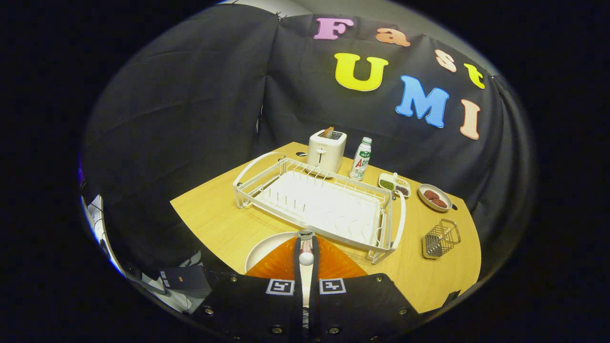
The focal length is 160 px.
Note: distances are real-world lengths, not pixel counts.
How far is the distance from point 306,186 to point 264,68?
97.1cm

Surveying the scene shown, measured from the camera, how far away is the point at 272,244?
294mm

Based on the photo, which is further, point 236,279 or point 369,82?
point 369,82

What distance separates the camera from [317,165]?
581 millimetres

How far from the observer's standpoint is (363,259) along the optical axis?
11.59 inches

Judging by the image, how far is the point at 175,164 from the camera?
605 millimetres

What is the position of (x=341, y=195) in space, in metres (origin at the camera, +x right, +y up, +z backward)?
(0.107, -0.065, -0.505)

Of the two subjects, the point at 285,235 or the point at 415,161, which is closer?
the point at 285,235

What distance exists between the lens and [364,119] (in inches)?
32.39

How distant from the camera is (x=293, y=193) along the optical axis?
493 mm

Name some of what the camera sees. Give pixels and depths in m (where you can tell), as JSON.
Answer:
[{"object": "spoon", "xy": [306, 257]}, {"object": "plate", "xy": [266, 247], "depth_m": 0.284}]

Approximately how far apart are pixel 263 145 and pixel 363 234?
977 millimetres

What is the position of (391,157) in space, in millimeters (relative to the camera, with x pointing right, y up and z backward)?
(506, 139, -852)

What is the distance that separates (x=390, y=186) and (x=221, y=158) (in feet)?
3.069

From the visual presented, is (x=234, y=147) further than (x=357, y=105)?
Yes

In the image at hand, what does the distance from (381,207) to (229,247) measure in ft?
1.464

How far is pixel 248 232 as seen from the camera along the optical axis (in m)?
0.335

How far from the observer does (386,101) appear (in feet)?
2.376
